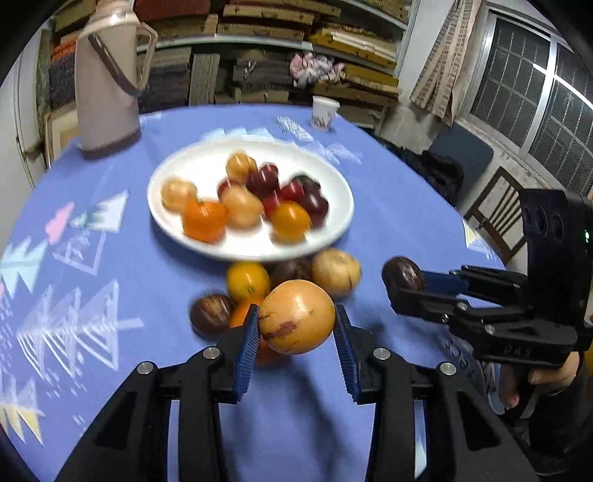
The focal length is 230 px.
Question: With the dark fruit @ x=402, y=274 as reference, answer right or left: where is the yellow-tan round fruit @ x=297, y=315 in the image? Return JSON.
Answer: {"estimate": "left"}

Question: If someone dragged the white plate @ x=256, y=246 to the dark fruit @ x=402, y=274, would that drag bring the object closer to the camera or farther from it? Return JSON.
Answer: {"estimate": "closer"}

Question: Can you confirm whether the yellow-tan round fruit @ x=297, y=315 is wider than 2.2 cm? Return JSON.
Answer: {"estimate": true}

